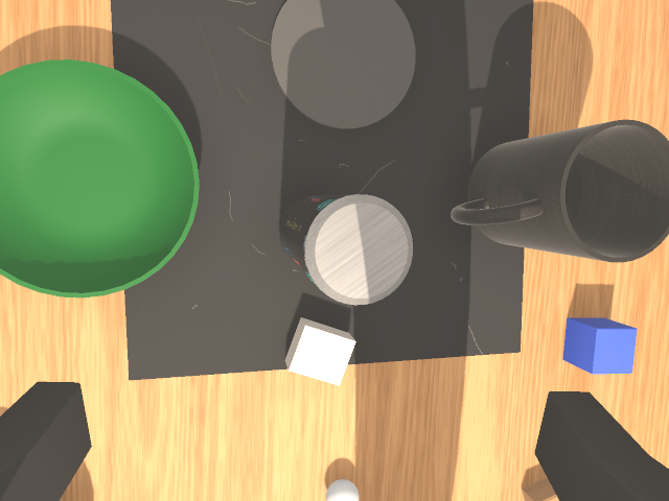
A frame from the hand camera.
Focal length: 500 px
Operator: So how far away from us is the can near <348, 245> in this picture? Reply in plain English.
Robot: The picture puts the can near <348, 245> at a depth of 23 cm.
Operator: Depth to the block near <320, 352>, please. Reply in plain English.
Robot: The block near <320, 352> appears at a camera distance of 35 cm.
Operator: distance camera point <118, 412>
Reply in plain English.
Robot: The camera's distance to point <118, 412> comes out to 35 cm.
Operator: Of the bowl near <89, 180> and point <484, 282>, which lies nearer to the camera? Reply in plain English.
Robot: In the depth comparison of the bowl near <89, 180> and point <484, 282>, the closer one is the bowl near <89, 180>.
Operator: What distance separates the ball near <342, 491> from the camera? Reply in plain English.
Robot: Measured from the camera, the ball near <342, 491> is 37 cm away.
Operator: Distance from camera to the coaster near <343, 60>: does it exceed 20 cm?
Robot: yes
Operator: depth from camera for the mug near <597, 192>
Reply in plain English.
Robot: By my estimate, the mug near <597, 192> is 35 cm from the camera.
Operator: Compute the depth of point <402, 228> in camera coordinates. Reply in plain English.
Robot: Along the camera's viewing axis, point <402, 228> is 24 cm out.
